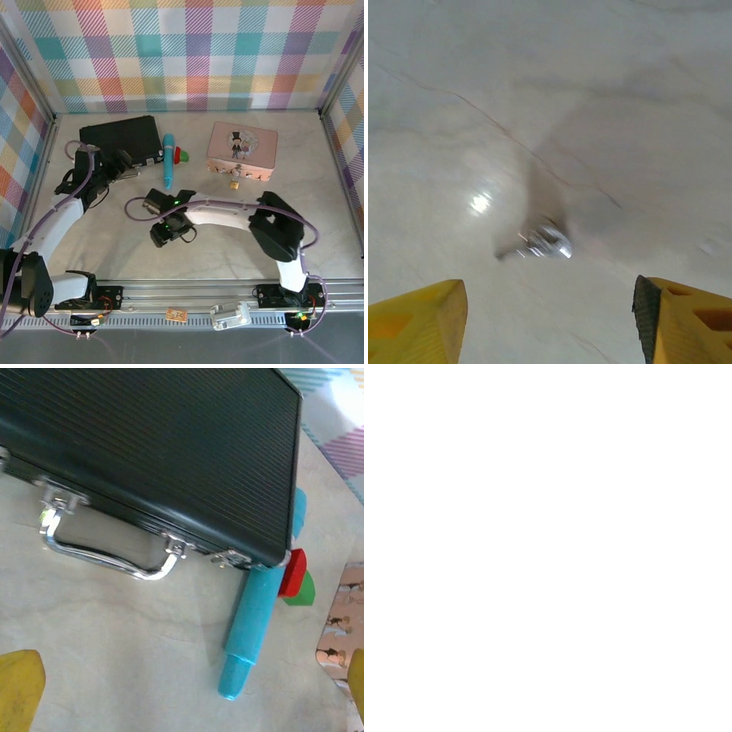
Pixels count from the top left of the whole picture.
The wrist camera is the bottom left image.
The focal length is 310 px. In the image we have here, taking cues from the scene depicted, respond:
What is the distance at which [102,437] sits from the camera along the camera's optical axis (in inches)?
7.33

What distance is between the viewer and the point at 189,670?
10.69 inches

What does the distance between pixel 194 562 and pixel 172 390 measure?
14.9 centimetres

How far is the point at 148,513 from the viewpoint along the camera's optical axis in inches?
8.47

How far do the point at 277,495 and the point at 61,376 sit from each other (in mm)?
194

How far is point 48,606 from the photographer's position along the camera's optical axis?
215 millimetres

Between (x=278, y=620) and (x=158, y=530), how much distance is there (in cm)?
19.5

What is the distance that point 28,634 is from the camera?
0.205 m

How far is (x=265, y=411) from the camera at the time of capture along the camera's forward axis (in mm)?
285

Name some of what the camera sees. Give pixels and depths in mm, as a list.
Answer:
- ribbed black case (142, 449): 202 mm
- blue pen (255, 613): 290 mm
- silver handle (97, 557): 230 mm

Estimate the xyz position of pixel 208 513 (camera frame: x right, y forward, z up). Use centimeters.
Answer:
(2.0, 22.7, 2.7)

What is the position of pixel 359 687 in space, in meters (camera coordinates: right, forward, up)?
(0.052, 0.086, -0.040)

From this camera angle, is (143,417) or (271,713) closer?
(143,417)

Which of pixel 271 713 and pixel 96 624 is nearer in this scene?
pixel 96 624

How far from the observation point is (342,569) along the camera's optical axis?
0.452 m

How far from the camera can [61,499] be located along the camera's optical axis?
201 mm

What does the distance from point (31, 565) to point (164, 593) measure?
0.109 m

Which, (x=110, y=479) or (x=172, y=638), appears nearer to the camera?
(x=110, y=479)
